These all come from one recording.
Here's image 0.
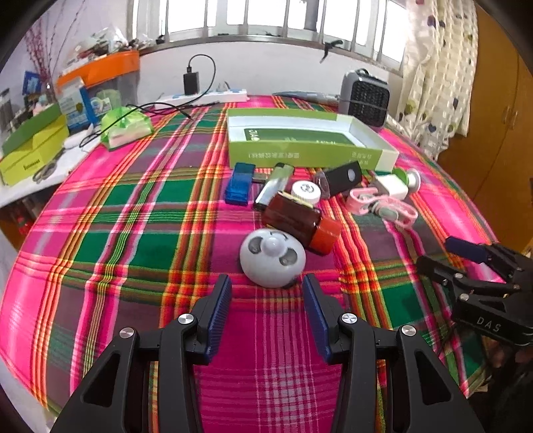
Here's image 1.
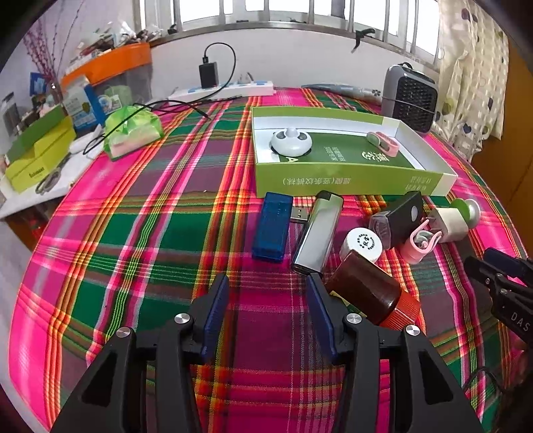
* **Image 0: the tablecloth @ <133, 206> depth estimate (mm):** 179
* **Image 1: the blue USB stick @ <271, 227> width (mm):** 21
